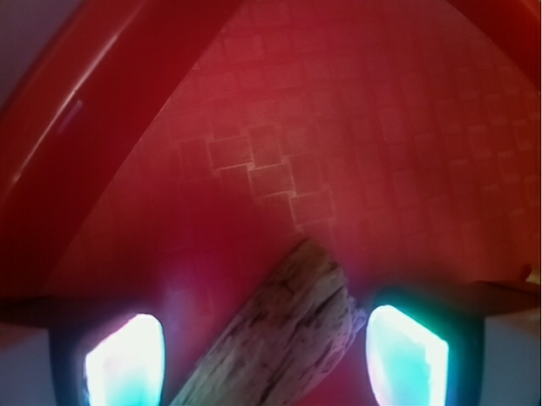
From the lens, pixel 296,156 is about 7.6 centimeters away.
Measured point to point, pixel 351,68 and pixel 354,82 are 0.4 centimeters apart.
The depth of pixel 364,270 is 7.5 centimeters.
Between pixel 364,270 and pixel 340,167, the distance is 2.9 centimeters.
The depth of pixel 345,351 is 7.2 centimeters.
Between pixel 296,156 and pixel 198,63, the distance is 3.7 centimeters.
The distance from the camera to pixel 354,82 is 7.8 centimeters.
